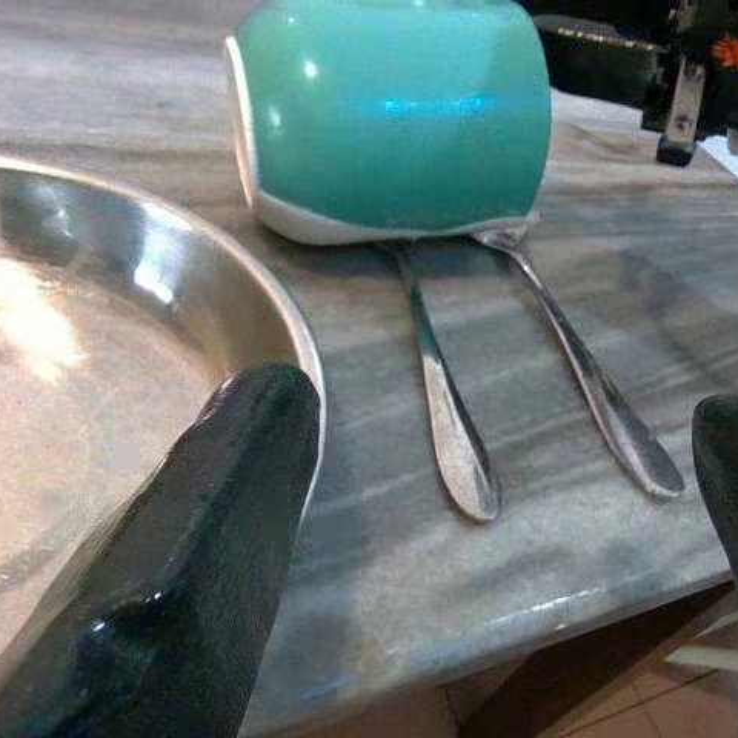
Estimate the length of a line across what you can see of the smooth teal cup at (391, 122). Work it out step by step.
Actual size: about 10.0 cm
Opposite edges: (236, 122), (549, 122)
Size in the image = 549 - 236 = 313 px
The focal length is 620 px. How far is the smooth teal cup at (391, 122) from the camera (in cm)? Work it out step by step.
Distance from the camera = focal length * actual size / size in the image = 620 * 10.0 / 313 = 19.8 cm
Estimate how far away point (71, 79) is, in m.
0.27
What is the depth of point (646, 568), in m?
0.18
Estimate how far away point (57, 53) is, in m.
0.28
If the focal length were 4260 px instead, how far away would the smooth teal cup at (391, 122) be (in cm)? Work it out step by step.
Distance from the camera = focal length * actual size / size in the image = 4260 * 10.0 / 313 = 136.1 cm
